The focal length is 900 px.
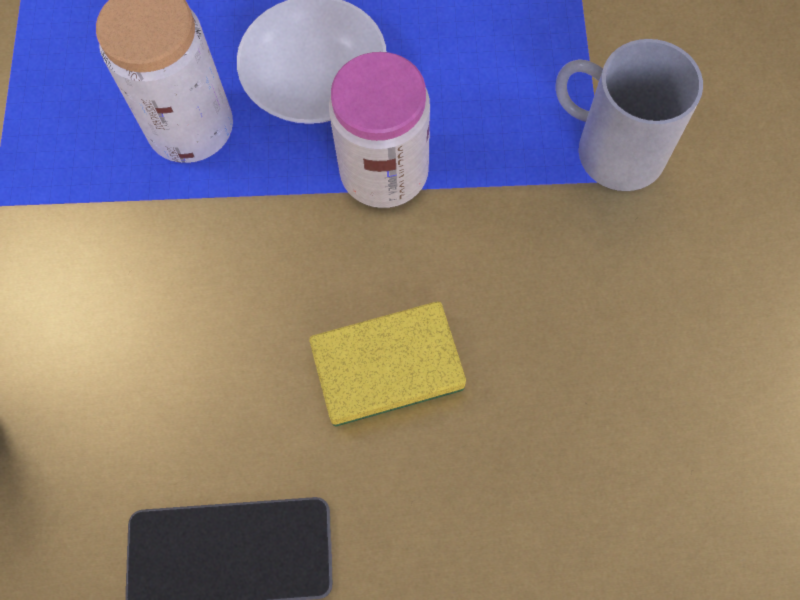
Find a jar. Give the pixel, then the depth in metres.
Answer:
[381, 128], 0.683 metres

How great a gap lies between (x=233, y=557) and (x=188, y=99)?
0.367 meters

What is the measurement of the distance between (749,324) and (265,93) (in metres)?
0.476

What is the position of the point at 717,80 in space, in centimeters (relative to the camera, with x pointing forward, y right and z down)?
(84.4, 29.8, -20.6)

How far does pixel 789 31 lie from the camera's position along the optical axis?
0.862 meters

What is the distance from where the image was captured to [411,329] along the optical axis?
73.7 cm

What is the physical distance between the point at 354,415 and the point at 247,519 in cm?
11.6

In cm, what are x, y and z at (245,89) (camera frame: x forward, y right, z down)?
(81.1, -13.9, -19.0)

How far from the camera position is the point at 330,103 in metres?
0.714

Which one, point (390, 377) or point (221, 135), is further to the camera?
point (221, 135)

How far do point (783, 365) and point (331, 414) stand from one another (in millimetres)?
376

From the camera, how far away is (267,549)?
0.695 metres

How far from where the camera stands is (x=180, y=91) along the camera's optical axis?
0.720 m

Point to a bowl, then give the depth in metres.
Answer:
[302,55], 0.856 metres

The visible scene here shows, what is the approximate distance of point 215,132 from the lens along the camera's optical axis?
2.613 feet

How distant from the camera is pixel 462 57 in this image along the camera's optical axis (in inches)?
33.73

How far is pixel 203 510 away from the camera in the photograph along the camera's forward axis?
0.706 metres

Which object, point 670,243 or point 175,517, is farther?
point 670,243

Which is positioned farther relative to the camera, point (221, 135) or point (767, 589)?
point (221, 135)
